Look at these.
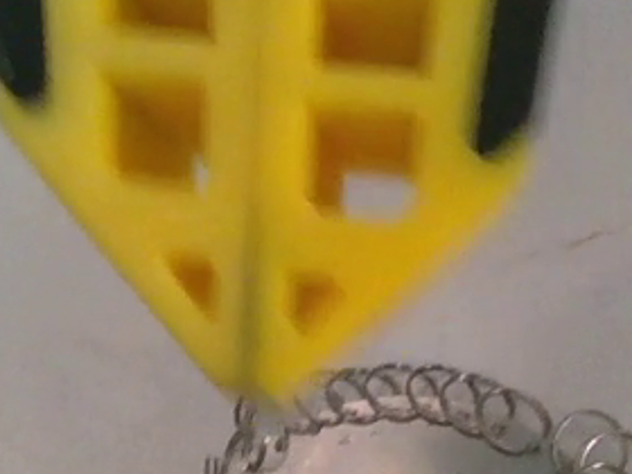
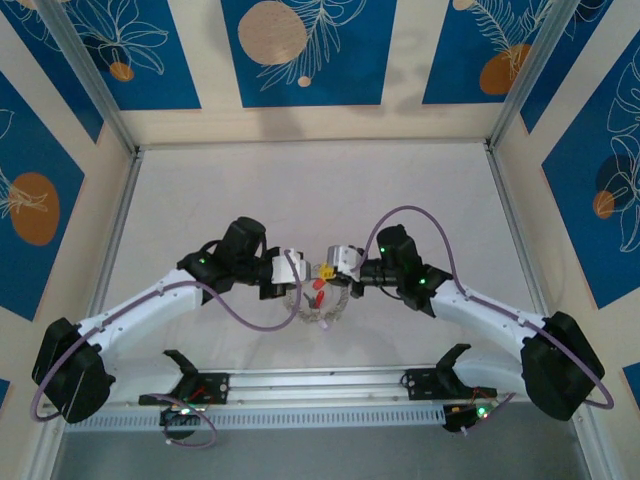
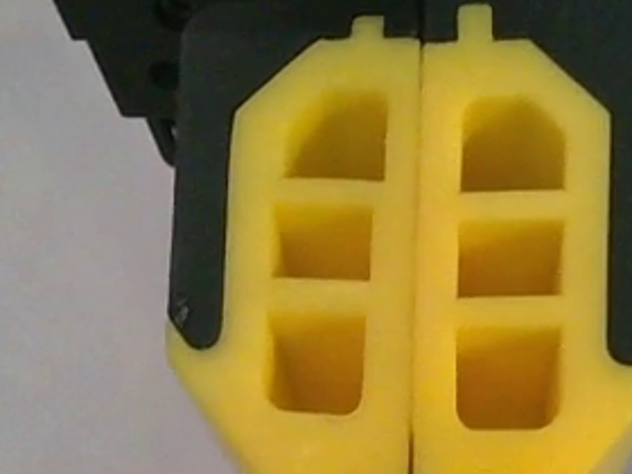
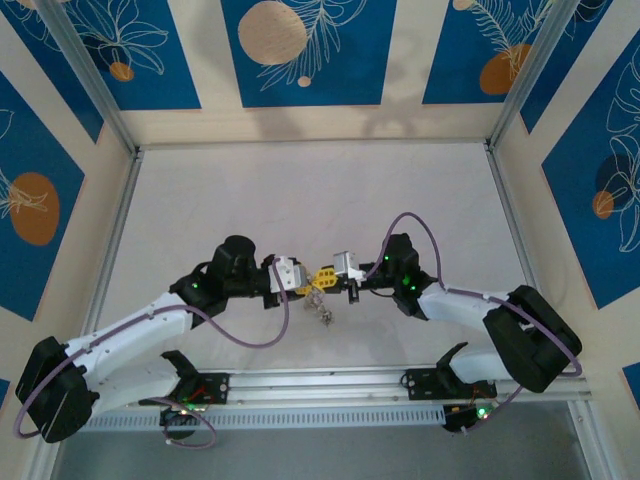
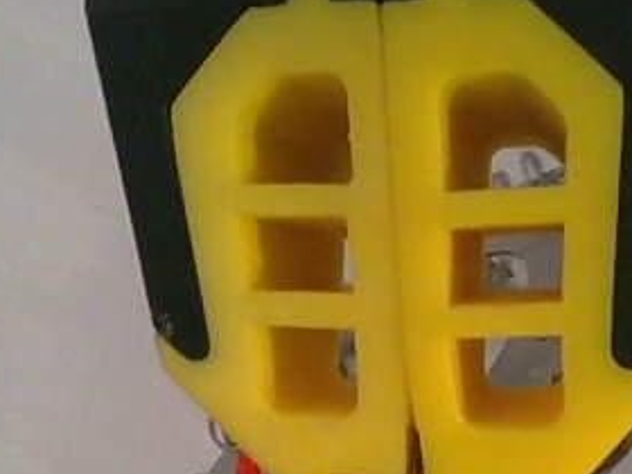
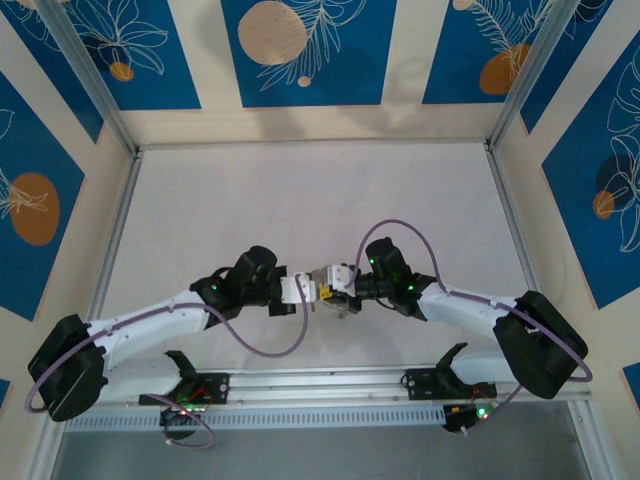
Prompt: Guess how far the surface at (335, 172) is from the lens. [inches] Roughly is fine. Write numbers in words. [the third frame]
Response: Four inches.

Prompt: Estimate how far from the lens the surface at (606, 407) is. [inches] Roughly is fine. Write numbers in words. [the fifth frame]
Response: Three inches.

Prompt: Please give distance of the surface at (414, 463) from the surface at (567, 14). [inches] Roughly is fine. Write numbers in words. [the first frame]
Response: Seven inches.

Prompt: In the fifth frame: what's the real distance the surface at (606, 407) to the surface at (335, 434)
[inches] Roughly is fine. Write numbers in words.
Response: One inch.

